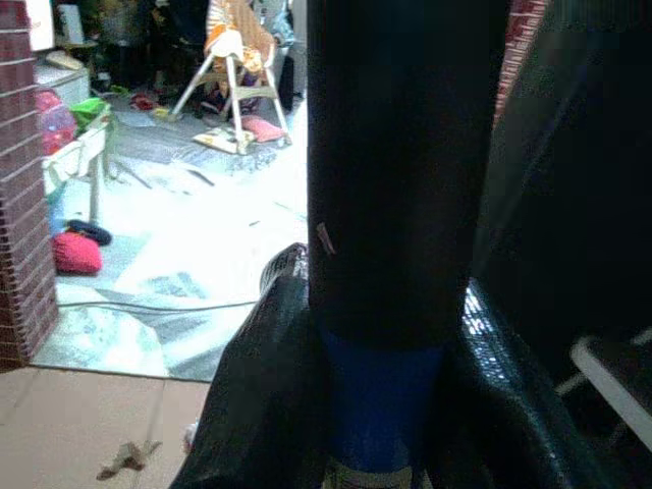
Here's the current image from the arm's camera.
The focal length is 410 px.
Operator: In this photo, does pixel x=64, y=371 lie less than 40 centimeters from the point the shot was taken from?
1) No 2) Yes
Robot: 1
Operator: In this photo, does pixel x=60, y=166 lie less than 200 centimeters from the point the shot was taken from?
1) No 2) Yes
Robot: 2
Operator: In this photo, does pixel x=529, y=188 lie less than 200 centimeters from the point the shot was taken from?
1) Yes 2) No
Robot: 1
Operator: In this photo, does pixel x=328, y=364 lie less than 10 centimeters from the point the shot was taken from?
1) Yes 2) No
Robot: 1
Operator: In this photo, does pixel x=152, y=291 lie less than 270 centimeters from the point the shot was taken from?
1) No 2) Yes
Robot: 2
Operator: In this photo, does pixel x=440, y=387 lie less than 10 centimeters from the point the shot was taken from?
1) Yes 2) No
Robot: 1
